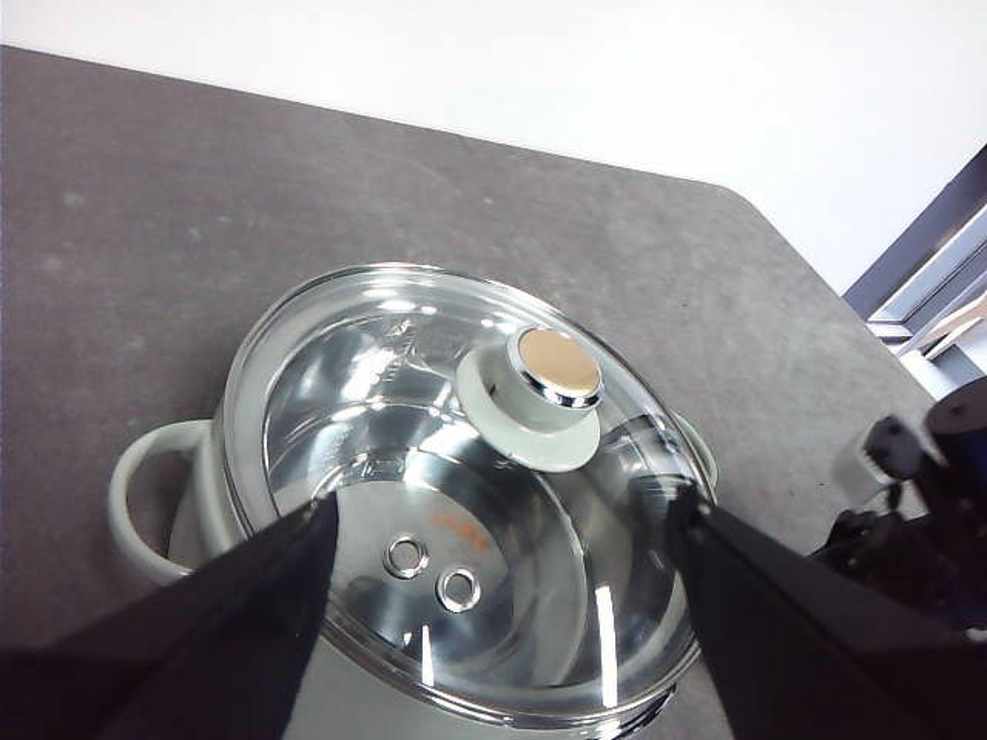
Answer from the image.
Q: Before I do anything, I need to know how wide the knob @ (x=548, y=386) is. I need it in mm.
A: 60mm
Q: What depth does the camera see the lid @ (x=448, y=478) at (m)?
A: 0.411m
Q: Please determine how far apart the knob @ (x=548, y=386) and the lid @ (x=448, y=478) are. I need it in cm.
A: 15.2cm
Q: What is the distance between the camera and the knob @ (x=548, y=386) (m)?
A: 0.279m
